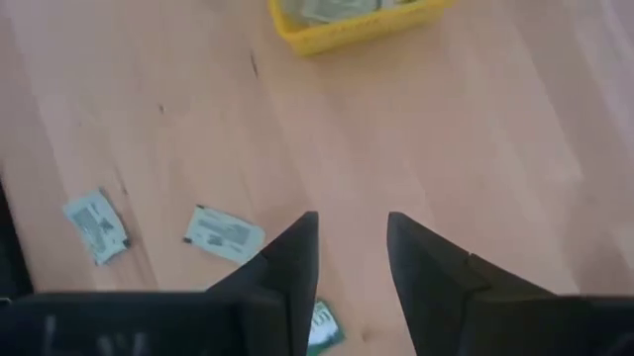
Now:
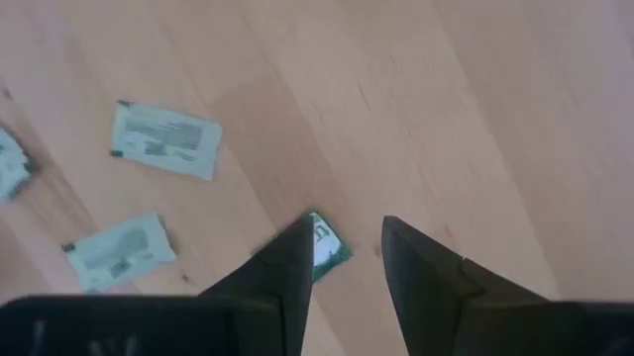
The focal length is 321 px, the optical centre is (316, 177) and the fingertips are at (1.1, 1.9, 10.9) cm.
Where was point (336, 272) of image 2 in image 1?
[332, 350]
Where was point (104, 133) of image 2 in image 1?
[182, 225]
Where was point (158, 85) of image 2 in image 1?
[226, 197]
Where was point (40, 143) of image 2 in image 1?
[137, 226]
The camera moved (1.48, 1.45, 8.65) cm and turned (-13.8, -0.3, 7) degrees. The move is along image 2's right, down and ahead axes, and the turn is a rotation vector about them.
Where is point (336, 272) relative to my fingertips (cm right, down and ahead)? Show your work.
Same point in image 1: (332, 350)
Lens distortion: small, but there's too little parallax to triangulate reliably
Depth by eye ≈ 19.8 cm
Right of the camera = (x − centre x) × depth ÷ focal length = (336 − 316) × 19.8 ÷ 321 = 1.2 cm
Down from the camera = (y − centre y) × depth ÷ focal length = (272 − 177) × 19.8 ÷ 321 = 5.9 cm
From the fingertips = (right, down, depth) − fingertips = (1.2, 5.9, 19.8) − (1.1, 1.9, 10.9) = (0.1, 4.0, 8.9) cm
Between the fingers? no
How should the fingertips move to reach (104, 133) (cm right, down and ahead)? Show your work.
Same point in image 1: (182, 225)
Lens distortion: small
With the camera's turn undone = (182, 225) rotated by (13.8, 0.3, -7) degrees = (188, 163)
Parallax in x = 188 − 104 = 84 px
Pixels from centre = 188 − 316 = -128 px
Depth = (focal length × move right − pixels from centre × move ahead) ÷ parallax = (321 × 1.48 − (-128) × 8.65) ÷ 84 = (475.08 − (-1107.2)) ÷ 84 = 1582.28 ÷ 84 = 18.8 cm
Right of the camera ≈ -12.6 cm
Down from the camera ≈ -2.6 cm
From the fingertips = (right, down, depth) − fingertips = (-12.6, -2.6, 18.8) − (1.1, 1.9, 10.9) = (-13.7, -4.5, 7.9) cm
Between the fingers? no
